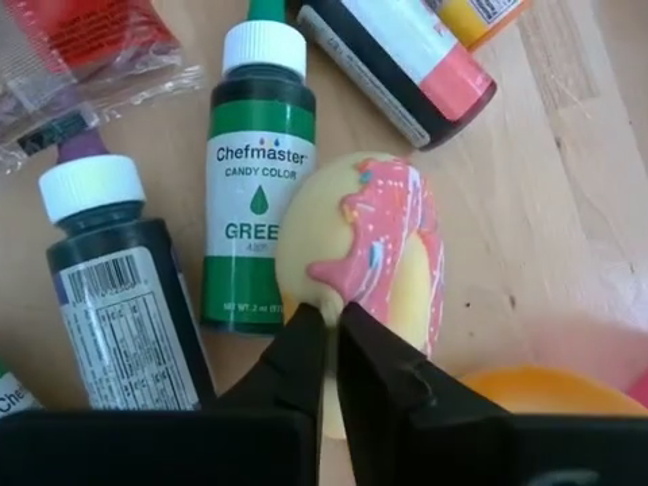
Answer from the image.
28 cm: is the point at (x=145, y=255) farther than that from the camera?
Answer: No
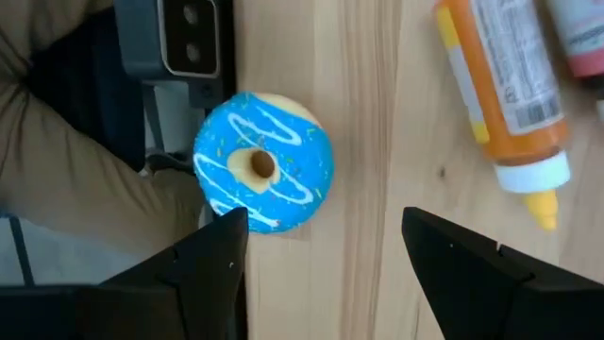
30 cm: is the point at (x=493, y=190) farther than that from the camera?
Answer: No
